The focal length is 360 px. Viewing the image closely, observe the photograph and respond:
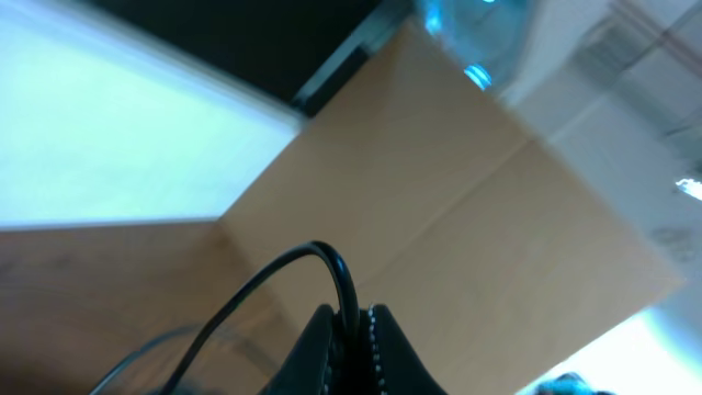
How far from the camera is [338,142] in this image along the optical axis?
910mm

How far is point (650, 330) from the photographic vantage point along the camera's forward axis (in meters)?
2.125

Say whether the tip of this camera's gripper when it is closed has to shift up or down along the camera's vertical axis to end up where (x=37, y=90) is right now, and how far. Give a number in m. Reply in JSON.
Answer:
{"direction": "up", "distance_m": 0.168}

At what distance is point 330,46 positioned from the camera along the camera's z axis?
0.859m

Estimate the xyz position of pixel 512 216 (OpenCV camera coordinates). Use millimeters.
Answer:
(343, 40, 764)

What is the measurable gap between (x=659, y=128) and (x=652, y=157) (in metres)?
0.211

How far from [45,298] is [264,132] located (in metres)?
0.516

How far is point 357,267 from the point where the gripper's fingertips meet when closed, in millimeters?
808

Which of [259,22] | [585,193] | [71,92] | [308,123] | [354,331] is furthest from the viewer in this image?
[308,123]

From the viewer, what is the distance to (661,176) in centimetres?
259.3

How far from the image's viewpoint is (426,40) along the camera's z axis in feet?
2.726

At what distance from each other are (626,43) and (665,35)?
0.712 feet

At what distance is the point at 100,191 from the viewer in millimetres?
645

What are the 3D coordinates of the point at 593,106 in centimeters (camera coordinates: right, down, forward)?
(186.1, -70.4, 273.0)

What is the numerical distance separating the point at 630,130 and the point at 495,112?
2.599 m

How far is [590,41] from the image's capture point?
105.85 inches

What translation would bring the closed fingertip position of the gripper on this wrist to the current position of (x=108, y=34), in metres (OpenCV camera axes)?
(-0.313, -0.243, 0.355)

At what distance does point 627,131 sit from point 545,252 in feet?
8.584

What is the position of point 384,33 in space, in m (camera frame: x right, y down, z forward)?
(0.076, -0.403, 0.870)

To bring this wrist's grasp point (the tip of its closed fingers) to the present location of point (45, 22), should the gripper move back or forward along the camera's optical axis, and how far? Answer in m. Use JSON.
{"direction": "forward", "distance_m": 0.296}

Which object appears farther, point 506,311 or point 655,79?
point 655,79

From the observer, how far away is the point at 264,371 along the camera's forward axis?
0.784 metres

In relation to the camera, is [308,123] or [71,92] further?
[308,123]

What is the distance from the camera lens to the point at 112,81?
496 millimetres

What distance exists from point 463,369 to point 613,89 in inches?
111.73

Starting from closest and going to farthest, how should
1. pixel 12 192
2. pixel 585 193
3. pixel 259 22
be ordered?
pixel 12 192 → pixel 259 22 → pixel 585 193

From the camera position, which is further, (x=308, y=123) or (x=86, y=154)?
(x=308, y=123)
